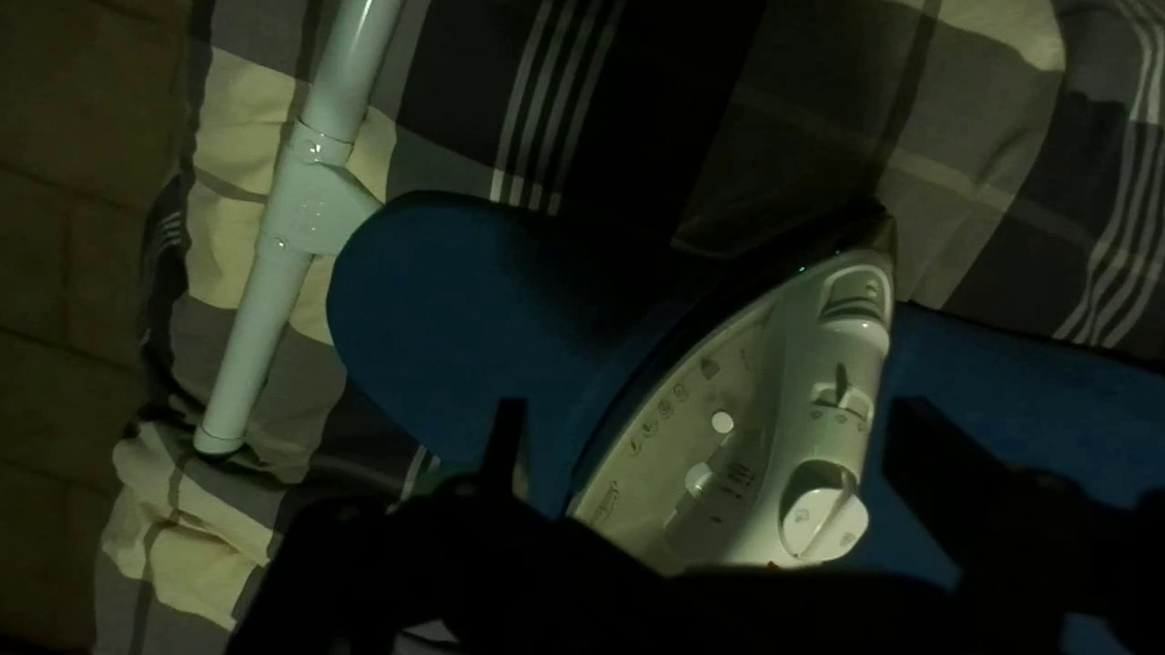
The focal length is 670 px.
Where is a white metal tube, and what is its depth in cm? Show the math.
Location: (361, 28)
Opposite edges: (322, 53), (377, 72)
Apparent size = √((377 - 322)² + (72 - 53)²) = 58 px
Physical size ≈ 2.8 cm
Distance from the camera = focal length · physical size / apparent size = 670 · 2.8 / 58 = 32.3 cm
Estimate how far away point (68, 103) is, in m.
0.99
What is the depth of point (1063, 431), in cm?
34.5
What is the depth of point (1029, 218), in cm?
32.2
